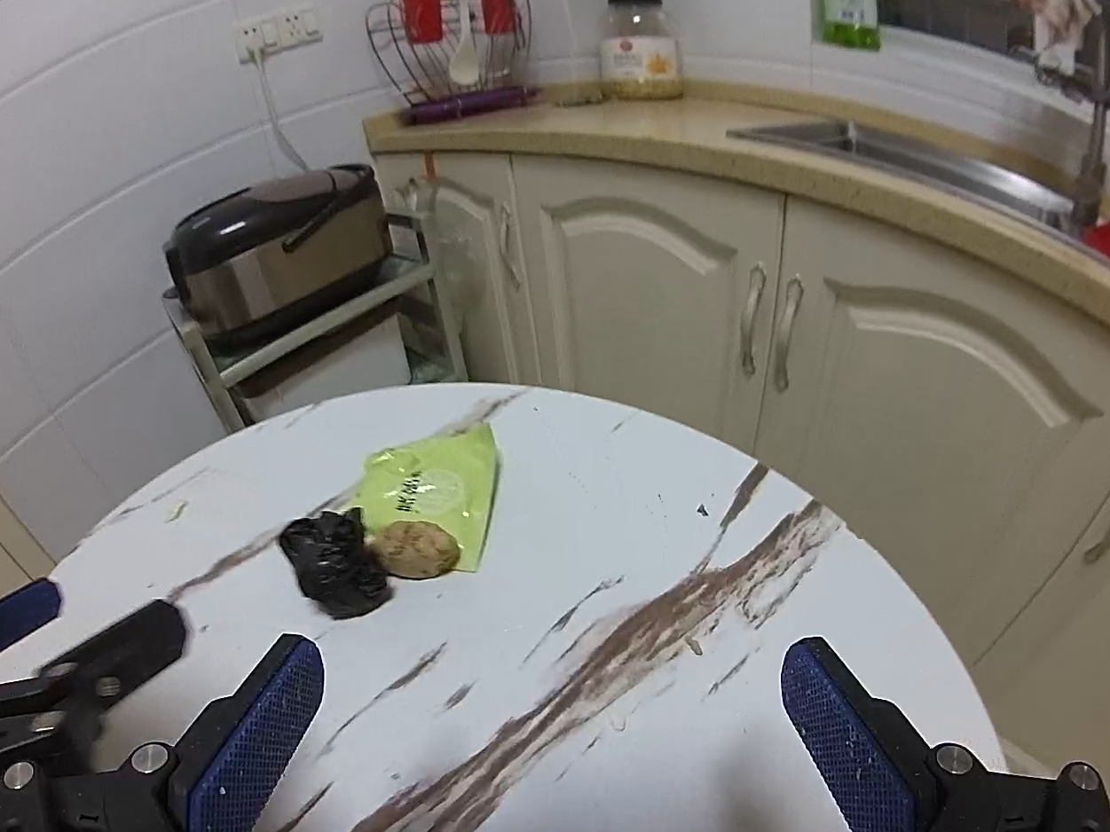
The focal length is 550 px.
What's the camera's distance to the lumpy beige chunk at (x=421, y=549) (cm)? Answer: 22.8 centimetres.
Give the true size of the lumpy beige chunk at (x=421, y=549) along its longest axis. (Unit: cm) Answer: 3.9 centimetres.
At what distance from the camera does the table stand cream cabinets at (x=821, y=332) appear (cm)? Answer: 50.8 centimetres.
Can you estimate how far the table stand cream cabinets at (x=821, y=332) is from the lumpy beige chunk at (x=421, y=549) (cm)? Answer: 47.9 centimetres.
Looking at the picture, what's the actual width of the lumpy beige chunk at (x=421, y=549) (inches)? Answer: 1.0 inches.
